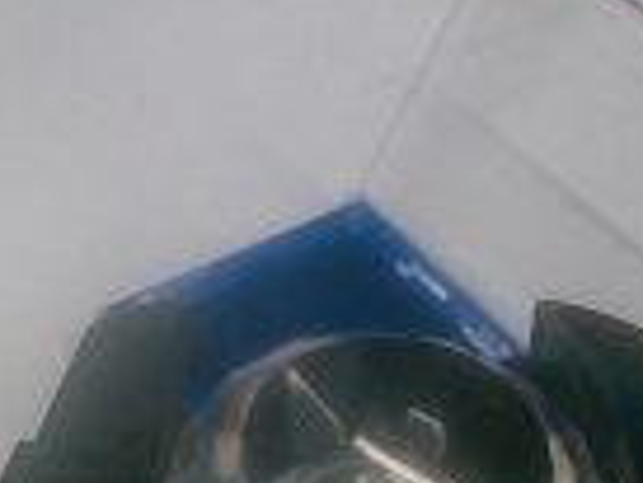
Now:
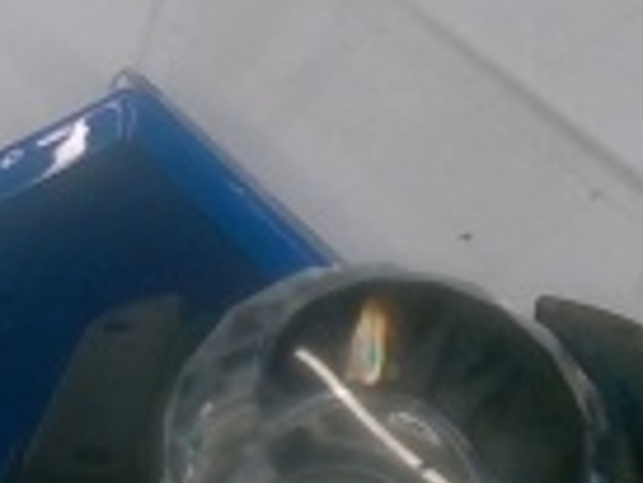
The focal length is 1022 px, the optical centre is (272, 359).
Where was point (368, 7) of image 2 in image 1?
[499, 161]
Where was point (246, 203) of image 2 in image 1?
[432, 277]
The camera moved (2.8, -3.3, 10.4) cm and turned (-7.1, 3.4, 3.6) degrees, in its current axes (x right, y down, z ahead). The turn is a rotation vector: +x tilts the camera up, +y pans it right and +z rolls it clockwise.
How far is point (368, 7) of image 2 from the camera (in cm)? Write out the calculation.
Same point in image 1: (499, 161)
Lens distortion: small
With the camera's turn undone = (499, 161) rotated by (7.1, -3.4, -3.6) degrees = (425, 16)
Shift in x = 425 - 368 = 57 px
Pixels from centre = 425 - 272 = 153 px
Depth = (focal length × move right - pixels from centre × move ahead) / shift = (1022 × 2.8 - 153 × 10.4) / 57 = (2861.6 - 1591.2) / 57 = 1270.4 / 57 = 22.3 cm
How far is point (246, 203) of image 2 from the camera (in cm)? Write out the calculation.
Same point in image 1: (432, 277)
Lens distortion: small
With the camera's turn undone = (432, 277) rotated by (7.1, -3.4, -3.6) degrees = (363, 141)
Shift in x = 363 - 246 = 117 px
Pixels from centre = 363 - 272 = 91 px
Depth = (focal length × move right - pixels from centre × move ahead) / shift = (1022 × 2.8 - 91 × 10.4) / 117 = (2861.6 - 946.4) / 117 = 1915.2 / 117 = 16.4 cm
